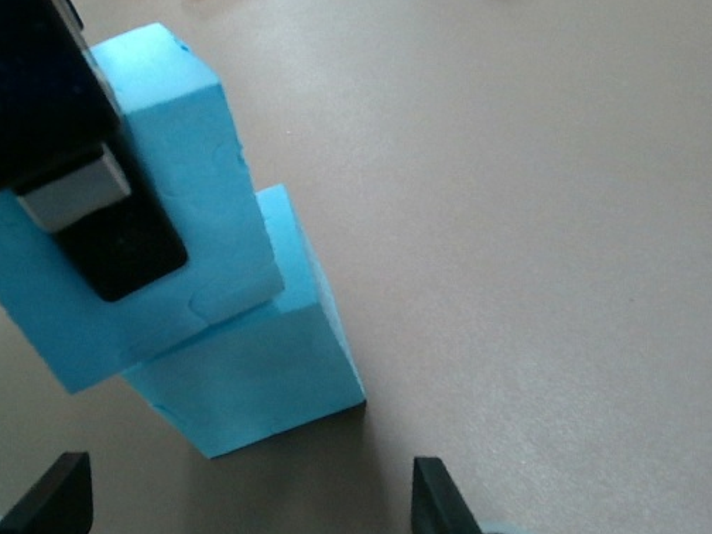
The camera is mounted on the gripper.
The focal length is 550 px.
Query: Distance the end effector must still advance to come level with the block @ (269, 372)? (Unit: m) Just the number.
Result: 0.011
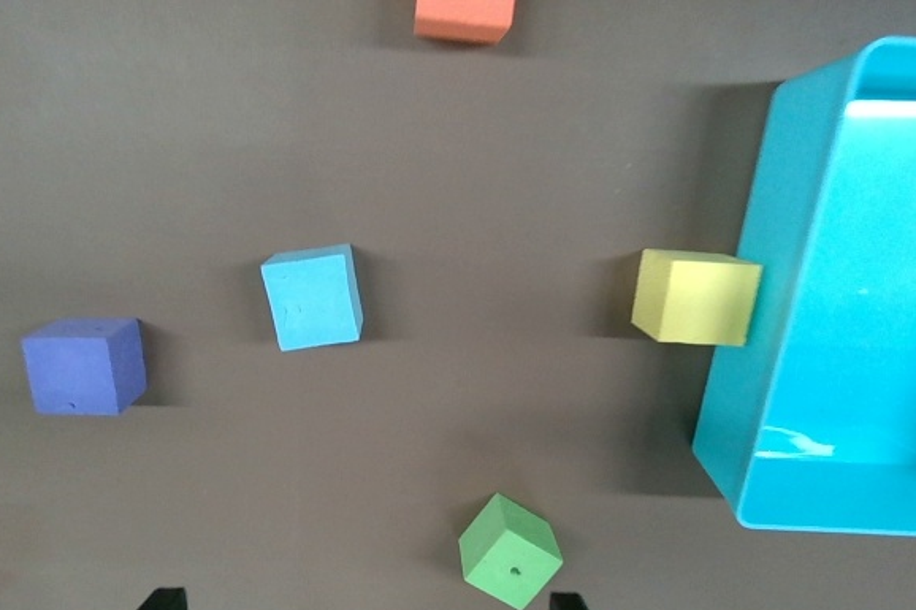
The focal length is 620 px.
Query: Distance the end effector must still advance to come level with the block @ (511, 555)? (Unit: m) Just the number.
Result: 0.330
